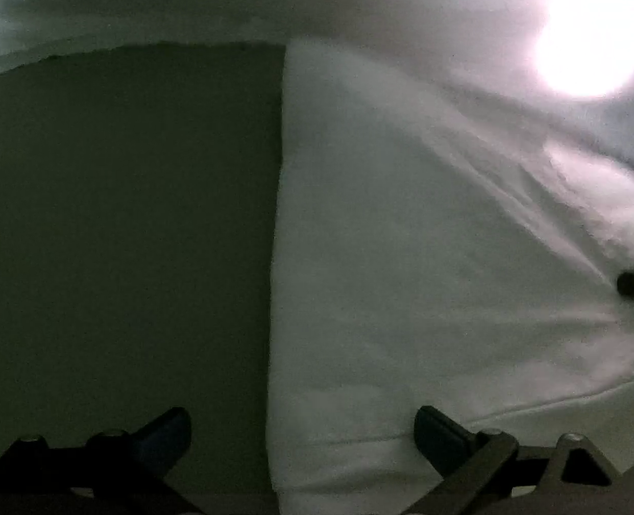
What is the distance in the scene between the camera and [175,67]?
13.04 inches

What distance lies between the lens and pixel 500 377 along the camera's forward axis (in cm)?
17.5

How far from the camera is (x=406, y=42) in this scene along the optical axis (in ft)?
1.305

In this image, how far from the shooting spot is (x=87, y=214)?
20.8cm

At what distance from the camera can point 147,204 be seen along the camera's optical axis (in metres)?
0.221

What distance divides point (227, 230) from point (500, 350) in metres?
0.170

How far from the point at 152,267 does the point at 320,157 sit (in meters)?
0.124

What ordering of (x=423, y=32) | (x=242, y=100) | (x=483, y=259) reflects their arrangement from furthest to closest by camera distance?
1. (x=423, y=32)
2. (x=242, y=100)
3. (x=483, y=259)

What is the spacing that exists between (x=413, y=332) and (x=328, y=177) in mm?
108

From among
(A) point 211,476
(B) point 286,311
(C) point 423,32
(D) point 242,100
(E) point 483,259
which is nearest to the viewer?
(A) point 211,476

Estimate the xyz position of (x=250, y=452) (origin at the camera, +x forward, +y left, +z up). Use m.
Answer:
(0.148, 0.029, -0.085)

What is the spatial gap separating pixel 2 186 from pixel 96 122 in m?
0.093

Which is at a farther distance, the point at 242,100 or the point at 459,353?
the point at 242,100

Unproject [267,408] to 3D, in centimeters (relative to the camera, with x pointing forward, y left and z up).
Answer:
(16.3, 2.3, -6.9)

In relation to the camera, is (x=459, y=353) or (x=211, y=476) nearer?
(x=211, y=476)

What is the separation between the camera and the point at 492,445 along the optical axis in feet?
0.275

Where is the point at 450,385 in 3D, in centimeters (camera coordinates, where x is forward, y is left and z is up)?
(16.7, -6.5, -6.0)

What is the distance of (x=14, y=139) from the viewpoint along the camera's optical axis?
24.2 cm

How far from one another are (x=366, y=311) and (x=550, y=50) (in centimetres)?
49.8

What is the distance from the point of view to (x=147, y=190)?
0.749 feet

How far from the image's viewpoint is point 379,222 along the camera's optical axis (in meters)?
0.215

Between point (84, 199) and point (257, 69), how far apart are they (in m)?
0.218

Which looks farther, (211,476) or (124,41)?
(124,41)
